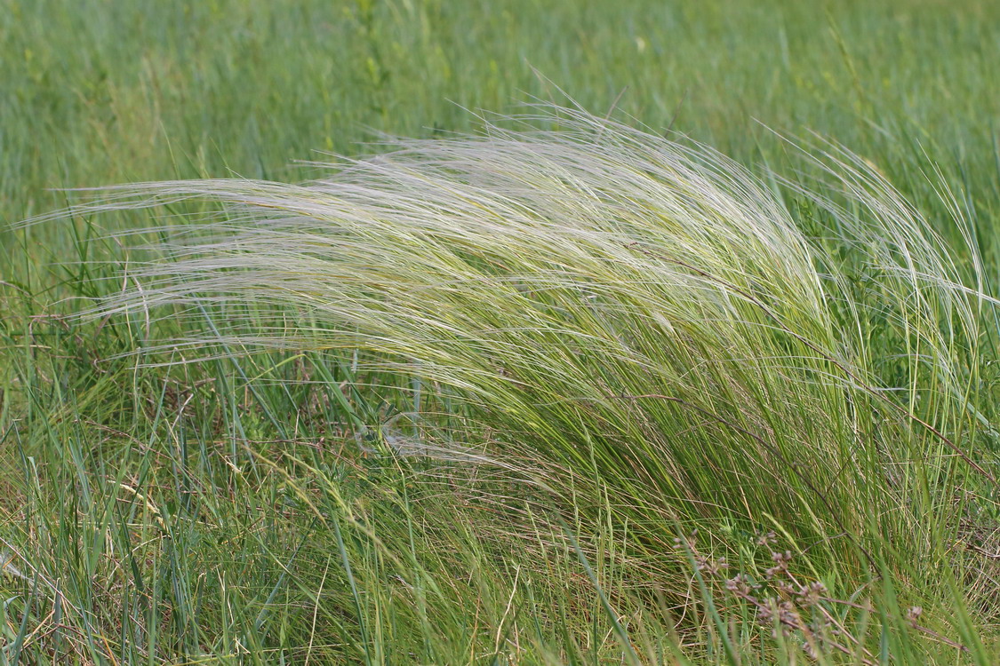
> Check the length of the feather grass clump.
0.85 metres
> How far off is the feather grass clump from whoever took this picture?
1.27 metres
